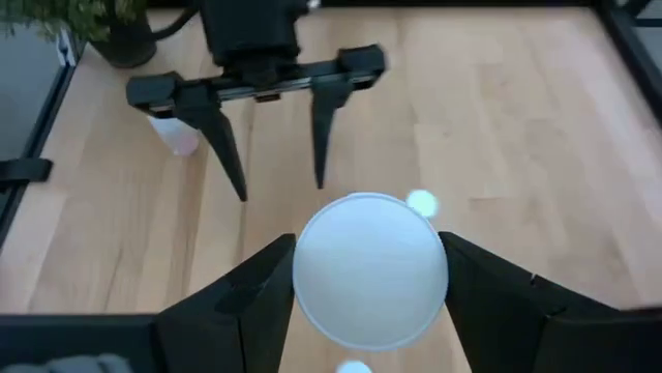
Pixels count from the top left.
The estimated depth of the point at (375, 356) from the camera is 28.5 centimetres.
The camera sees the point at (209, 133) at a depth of 23.6 centimetres.
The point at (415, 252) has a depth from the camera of 9.7 centimetres.
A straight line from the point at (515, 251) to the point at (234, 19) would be 31.7 centimetres long.
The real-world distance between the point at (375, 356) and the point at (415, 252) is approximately 22.6 centimetres.
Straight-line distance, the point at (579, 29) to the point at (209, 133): 53.5 centimetres.
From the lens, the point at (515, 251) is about 33.0 centimetres away.
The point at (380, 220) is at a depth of 9.9 centimetres.
